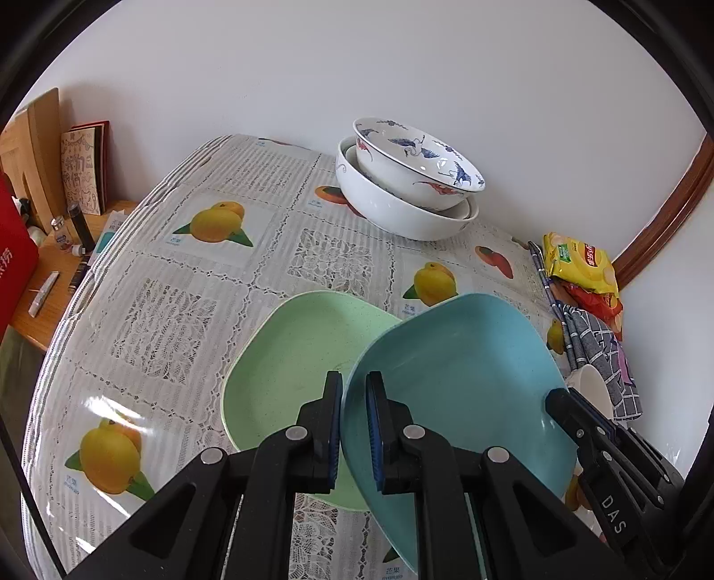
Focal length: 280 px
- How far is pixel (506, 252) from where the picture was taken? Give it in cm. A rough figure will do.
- 43 cm
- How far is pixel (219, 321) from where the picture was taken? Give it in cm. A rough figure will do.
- 20 cm
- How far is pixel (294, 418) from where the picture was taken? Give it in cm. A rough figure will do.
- 18 cm
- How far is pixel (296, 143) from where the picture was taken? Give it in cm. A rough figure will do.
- 39 cm
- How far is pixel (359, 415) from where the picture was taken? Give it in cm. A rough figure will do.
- 11 cm
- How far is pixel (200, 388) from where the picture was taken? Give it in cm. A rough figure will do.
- 17 cm
